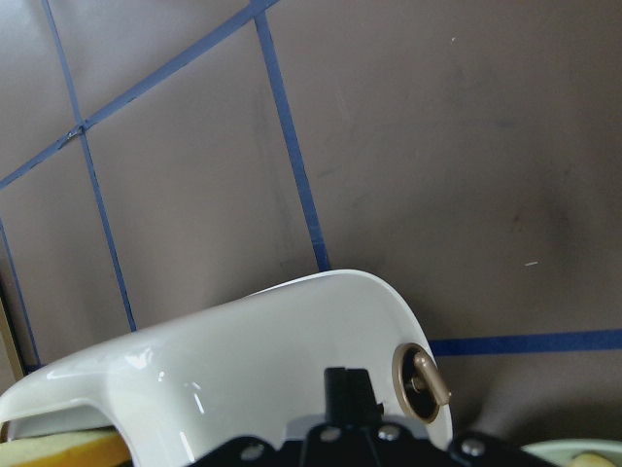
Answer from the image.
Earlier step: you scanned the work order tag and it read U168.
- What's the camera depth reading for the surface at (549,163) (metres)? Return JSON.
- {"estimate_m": 0.218}
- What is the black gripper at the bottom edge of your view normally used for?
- Gripping and holding objects
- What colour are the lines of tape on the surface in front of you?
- The lines of tape are blue.
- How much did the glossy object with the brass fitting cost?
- I can't tell its price from the photo.
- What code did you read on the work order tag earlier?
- U168
